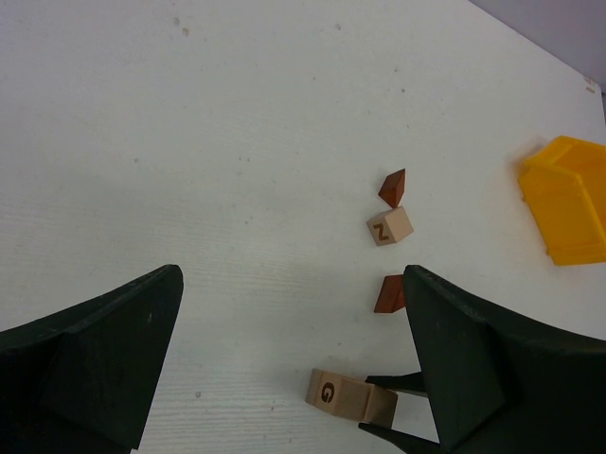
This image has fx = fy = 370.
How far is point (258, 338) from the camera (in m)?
0.316
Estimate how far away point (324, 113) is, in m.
0.398
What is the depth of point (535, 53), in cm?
65.1
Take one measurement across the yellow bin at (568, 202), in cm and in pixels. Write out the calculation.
Actual size ≈ 19.9 cm
Edge pixels: (561, 136), (561, 265)
Size in pixels = 265 - 136 = 129 px
